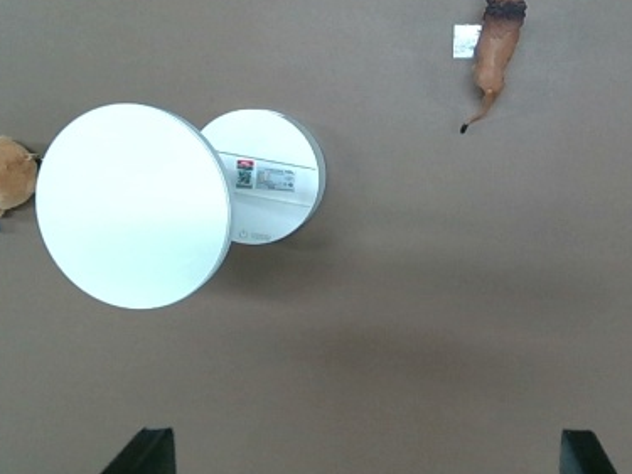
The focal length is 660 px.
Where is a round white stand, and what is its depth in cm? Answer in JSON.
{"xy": [273, 161], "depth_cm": 56.9}
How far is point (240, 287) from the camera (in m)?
0.610
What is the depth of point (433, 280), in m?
0.603
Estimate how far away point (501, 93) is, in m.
0.582
